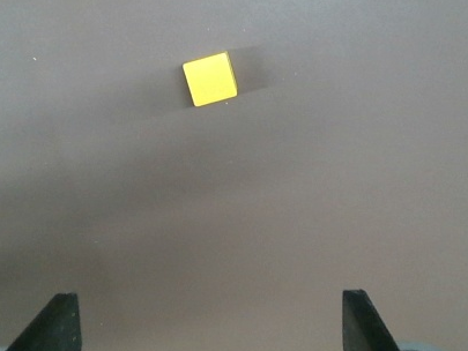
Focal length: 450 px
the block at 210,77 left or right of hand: left
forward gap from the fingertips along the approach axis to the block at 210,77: 0.346 m
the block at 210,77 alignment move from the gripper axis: 0.019 m to the left / 0.085 m up
